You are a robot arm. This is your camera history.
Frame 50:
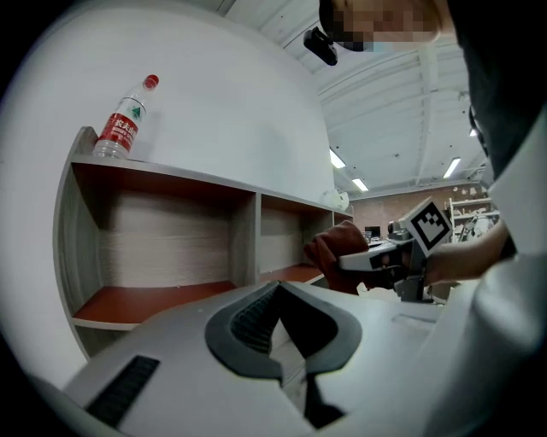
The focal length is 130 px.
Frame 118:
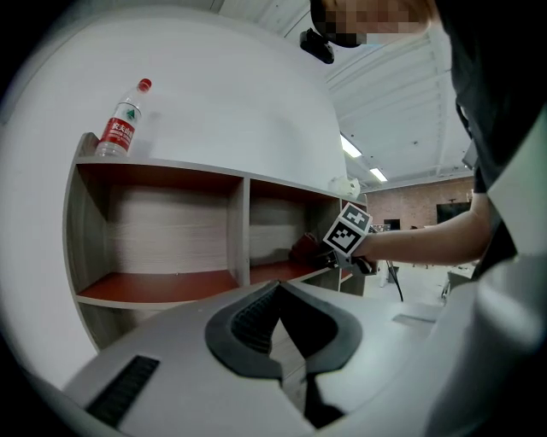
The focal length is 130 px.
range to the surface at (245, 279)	215 millimetres
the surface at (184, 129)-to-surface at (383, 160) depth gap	2426 millimetres
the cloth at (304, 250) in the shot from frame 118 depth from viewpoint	360 millimetres
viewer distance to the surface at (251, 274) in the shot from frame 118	293 millimetres
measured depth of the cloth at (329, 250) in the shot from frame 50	212 millimetres
